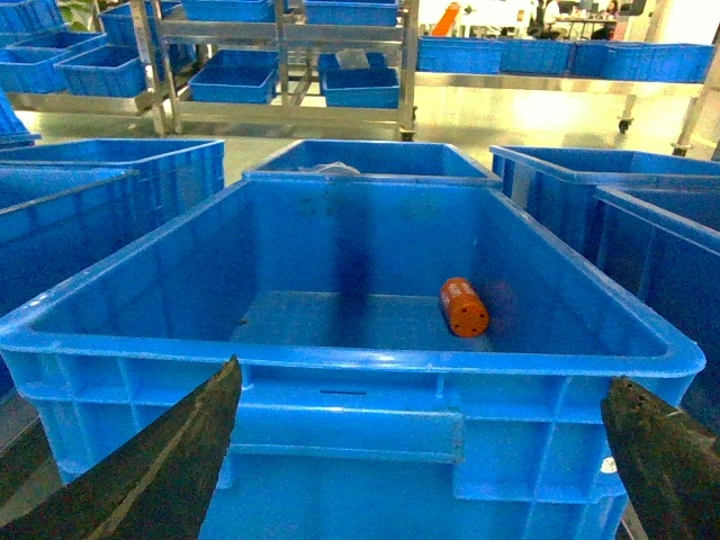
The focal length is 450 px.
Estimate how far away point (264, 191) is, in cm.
57.6
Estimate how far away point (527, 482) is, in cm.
21.7
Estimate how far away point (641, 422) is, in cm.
8.7
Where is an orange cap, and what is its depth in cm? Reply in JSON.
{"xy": [468, 317], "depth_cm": 51.8}
